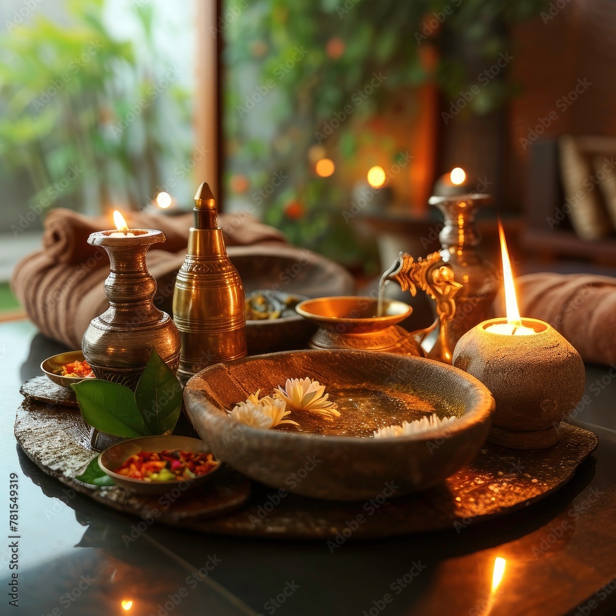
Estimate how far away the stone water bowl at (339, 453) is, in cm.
64.2
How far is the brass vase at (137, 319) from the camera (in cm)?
75.6
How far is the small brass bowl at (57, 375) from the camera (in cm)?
94.2
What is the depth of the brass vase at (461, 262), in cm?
105.6
